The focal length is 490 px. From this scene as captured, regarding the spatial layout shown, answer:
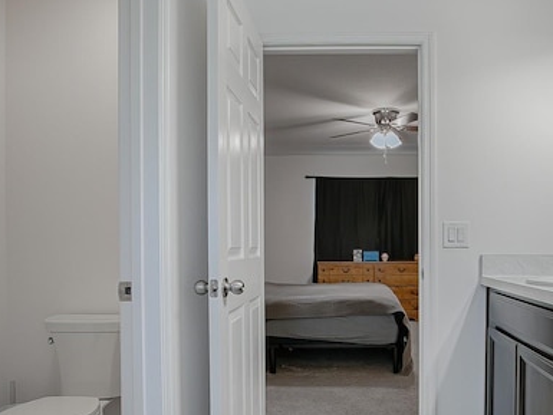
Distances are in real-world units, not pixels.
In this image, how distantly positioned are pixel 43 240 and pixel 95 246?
0.79 feet

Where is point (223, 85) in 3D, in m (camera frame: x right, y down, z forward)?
(-0.16, -0.38, 1.66)

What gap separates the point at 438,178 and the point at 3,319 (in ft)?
7.01

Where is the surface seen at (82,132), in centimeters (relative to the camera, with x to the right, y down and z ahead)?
(-89, -34, 253)

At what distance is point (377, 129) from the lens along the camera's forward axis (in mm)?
5243

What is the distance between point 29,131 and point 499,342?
2.35m

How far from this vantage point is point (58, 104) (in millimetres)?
2540

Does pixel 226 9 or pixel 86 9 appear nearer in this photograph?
pixel 226 9

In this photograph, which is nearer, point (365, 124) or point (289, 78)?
point (289, 78)

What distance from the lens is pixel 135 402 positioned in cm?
145

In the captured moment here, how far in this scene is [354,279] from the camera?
6.76 meters

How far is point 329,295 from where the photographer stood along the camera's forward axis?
417 centimetres

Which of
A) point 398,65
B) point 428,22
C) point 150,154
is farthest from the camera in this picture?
point 398,65

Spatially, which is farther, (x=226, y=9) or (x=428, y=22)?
(x=428, y=22)

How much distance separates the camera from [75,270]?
248 cm

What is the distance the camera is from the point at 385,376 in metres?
3.64

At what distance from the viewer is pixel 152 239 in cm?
149

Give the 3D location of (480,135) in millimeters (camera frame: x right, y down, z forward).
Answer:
(955, -336, 2242)

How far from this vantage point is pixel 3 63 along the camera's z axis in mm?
2568

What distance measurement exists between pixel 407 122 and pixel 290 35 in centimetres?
310

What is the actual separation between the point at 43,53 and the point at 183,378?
5.77ft

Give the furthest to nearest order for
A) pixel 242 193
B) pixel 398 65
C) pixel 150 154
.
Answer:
pixel 398 65 > pixel 242 193 > pixel 150 154

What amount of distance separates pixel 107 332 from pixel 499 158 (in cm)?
195
